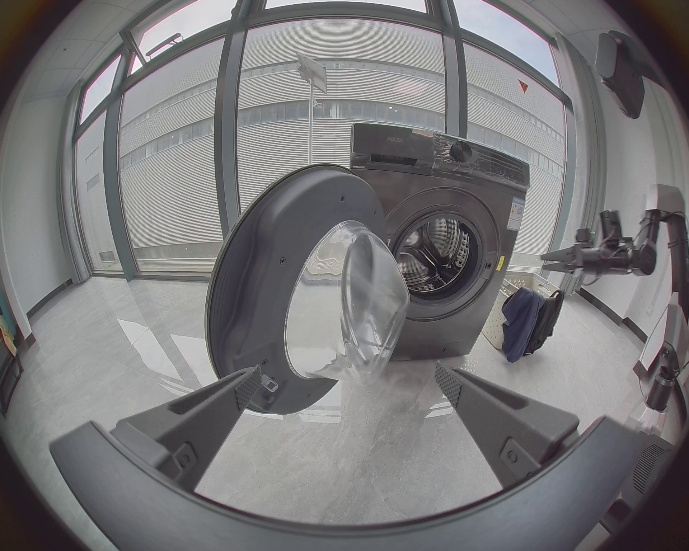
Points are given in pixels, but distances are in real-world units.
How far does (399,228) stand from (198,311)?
121.9 centimetres

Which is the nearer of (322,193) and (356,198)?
(322,193)

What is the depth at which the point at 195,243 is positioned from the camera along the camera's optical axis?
126.7cm

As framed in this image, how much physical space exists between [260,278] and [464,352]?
0.915m

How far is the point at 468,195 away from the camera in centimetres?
44.4

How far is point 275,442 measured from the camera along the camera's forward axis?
43.3 centimetres

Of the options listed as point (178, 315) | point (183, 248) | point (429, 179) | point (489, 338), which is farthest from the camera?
point (183, 248)

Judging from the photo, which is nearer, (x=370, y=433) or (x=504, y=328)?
(x=370, y=433)

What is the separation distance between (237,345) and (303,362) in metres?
0.104

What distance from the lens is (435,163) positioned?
1.336ft

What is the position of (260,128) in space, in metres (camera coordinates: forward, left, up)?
(0.951, 0.539, 0.948)

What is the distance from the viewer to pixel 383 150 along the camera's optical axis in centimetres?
40.2

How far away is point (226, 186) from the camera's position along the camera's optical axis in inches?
39.39

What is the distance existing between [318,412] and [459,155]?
0.885m

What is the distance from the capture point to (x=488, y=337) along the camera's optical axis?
0.818 m

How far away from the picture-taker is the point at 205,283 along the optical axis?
4.327 feet

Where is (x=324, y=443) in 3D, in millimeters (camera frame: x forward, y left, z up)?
(446, 57, -510)

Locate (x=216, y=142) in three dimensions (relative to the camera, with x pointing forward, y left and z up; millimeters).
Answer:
(850, 780, 812)

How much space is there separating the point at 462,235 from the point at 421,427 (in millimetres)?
653

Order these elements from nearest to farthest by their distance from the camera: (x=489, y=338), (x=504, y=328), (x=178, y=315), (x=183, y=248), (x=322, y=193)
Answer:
1. (x=322, y=193)
2. (x=504, y=328)
3. (x=489, y=338)
4. (x=178, y=315)
5. (x=183, y=248)

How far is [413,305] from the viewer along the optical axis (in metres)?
0.610

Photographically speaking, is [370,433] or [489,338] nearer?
[370,433]

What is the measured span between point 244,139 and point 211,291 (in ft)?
4.400
